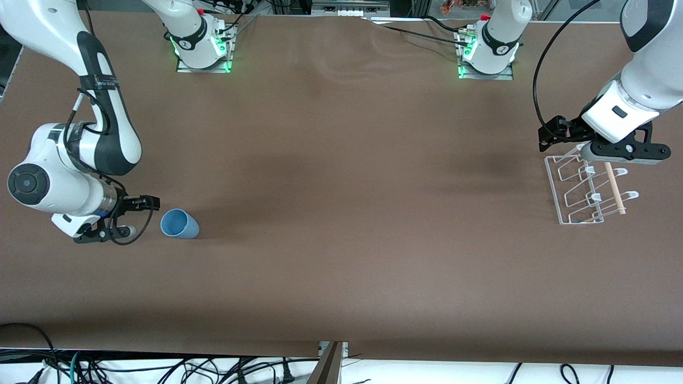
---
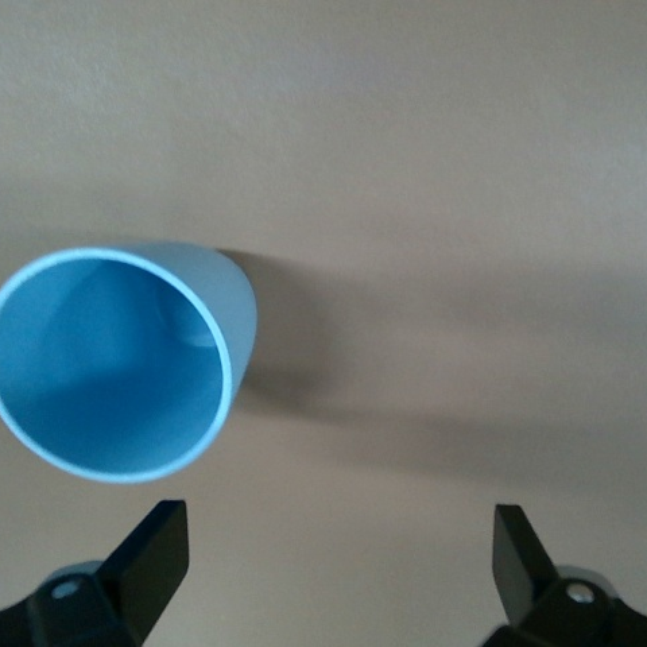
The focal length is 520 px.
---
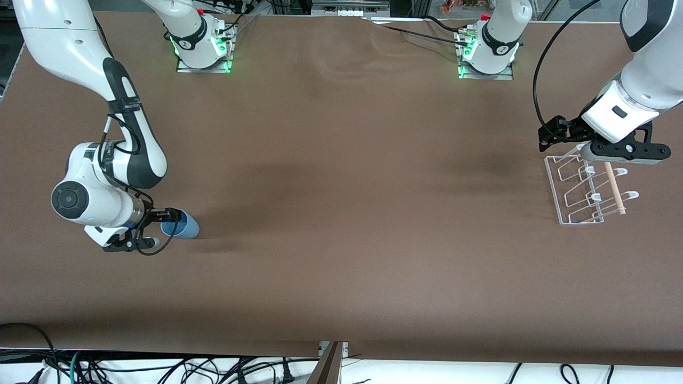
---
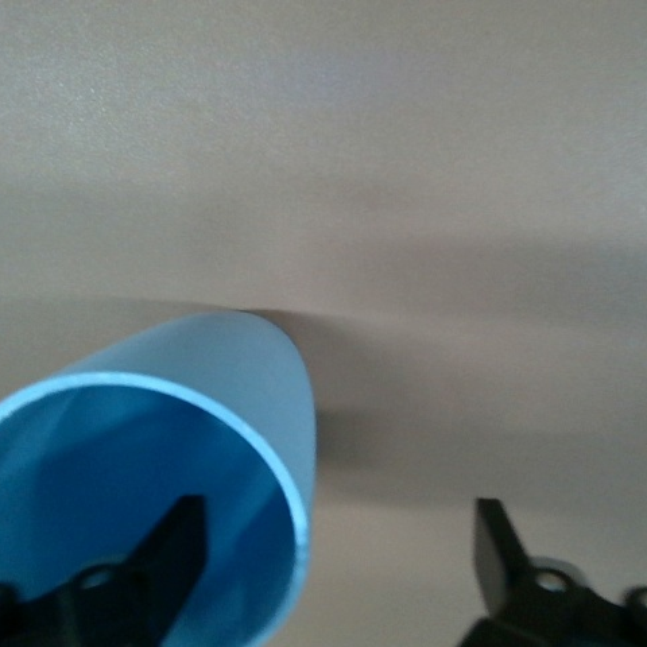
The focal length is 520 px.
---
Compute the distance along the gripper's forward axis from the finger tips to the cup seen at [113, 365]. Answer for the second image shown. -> 71 millimetres
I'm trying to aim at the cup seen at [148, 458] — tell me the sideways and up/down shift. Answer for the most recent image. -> 68 millimetres left, 12 millimetres up
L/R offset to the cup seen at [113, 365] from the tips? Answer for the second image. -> 106 millimetres left
